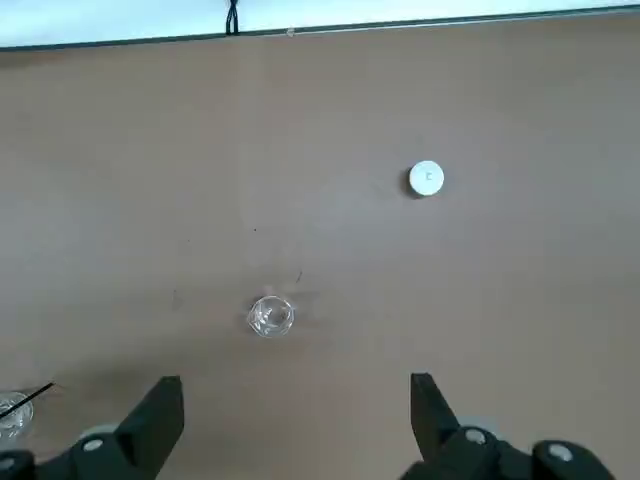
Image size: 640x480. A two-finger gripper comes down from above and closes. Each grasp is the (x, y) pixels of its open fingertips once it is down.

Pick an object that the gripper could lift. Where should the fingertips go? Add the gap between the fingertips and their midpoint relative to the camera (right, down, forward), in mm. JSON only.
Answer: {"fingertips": [[250, 300], [296, 326]], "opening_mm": 82, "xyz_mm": [-73, 111, 599]}

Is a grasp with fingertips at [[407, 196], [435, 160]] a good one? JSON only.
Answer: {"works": true}

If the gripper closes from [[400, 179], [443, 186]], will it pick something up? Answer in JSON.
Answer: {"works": true}

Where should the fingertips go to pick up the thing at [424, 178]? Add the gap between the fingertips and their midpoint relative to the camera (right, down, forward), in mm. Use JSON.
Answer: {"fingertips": [[411, 159], [433, 200]], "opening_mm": 71, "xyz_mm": [158, -96, 600]}

